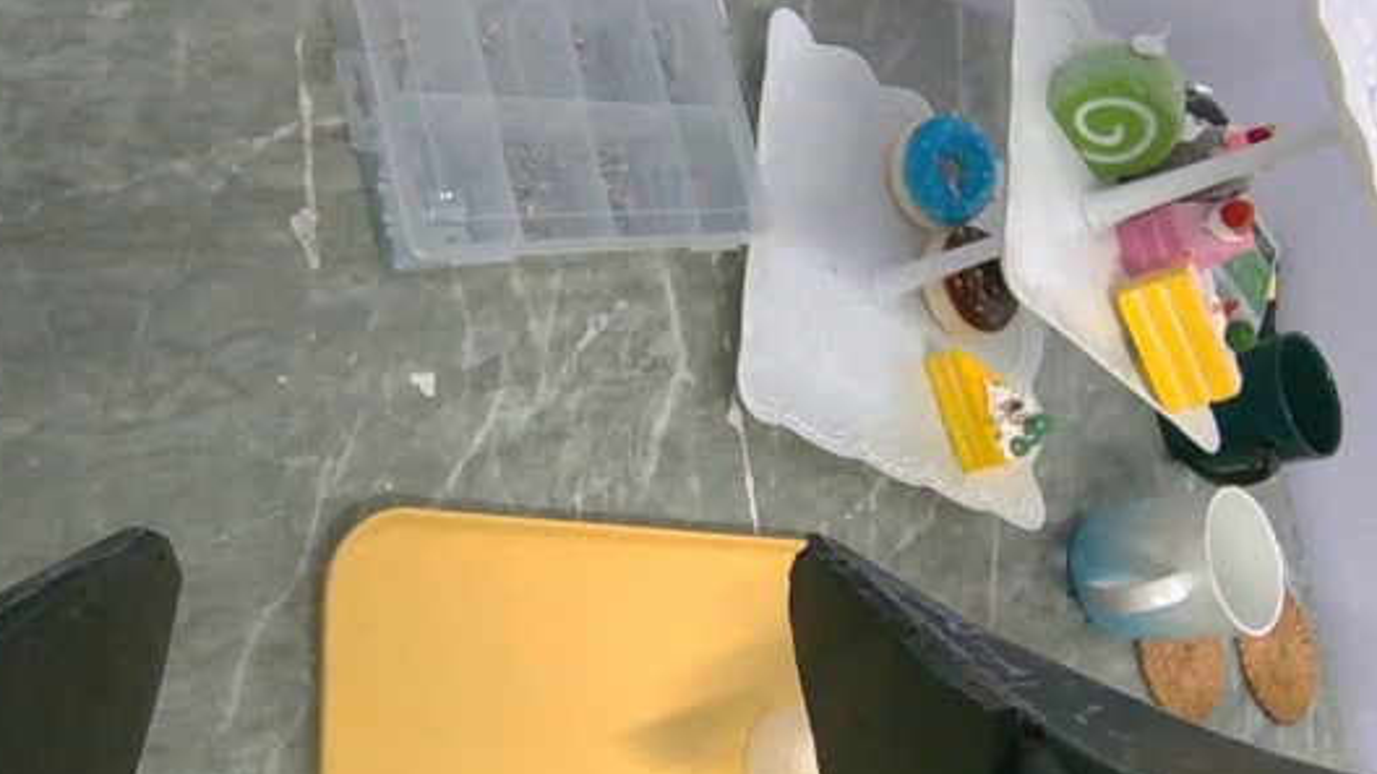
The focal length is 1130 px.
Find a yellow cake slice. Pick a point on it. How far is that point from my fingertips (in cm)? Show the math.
Where the fingertips would meet: at (475, 554), depth: about 14.9 cm
Yellow cake slice: at (1172, 316), depth: about 53.2 cm
Forward = object depth - fingertip depth = 53.2 - 14.9 = 38.3 cm
Right of the fingertips: about 31.6 cm
Down from the fingertips: about -6.7 cm
Distance = sqrt(forward^2 + right^2 + down^2) = sqrt(38.3^2 + 31.6^2 + (-6.7)^2) = 50.1 cm
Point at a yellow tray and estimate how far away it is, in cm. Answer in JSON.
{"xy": [559, 655], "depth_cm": 48.4}
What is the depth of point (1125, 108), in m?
0.532
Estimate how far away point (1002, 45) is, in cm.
79.6
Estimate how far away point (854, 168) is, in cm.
65.9
